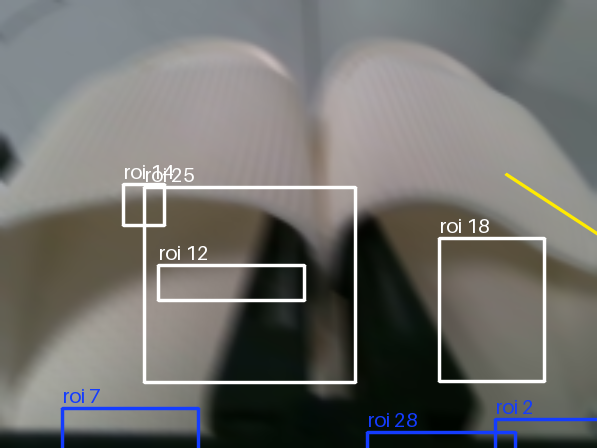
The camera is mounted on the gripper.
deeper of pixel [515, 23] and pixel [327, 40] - pixel [327, 40]
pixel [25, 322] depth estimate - 4.8 inches
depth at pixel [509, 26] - 11.3 inches
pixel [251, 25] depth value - 35.0 inches
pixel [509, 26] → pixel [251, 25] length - 28.3 inches
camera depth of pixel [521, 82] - 12.1 inches
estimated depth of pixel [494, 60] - 12.3 inches
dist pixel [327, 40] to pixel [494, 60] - 9.5 inches
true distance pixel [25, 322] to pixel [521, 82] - 13.5 inches
